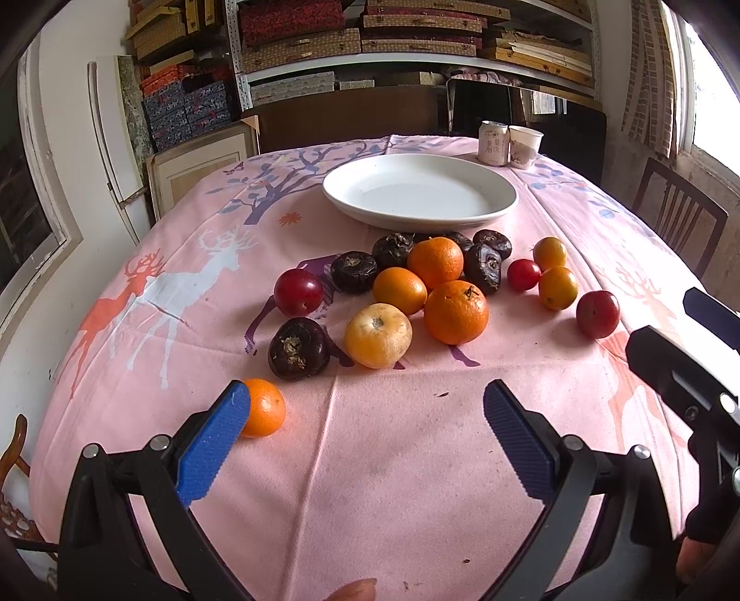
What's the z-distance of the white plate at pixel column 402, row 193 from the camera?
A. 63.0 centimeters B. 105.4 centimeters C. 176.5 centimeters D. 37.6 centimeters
D

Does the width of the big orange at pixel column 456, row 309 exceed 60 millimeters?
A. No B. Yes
A

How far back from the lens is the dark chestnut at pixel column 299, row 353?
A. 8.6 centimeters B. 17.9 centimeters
B

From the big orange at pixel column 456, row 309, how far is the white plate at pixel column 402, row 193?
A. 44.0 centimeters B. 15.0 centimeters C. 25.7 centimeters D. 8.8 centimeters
C

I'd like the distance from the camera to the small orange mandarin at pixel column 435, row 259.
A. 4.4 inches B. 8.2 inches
B

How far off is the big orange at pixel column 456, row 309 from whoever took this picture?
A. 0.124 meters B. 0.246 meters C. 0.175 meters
C

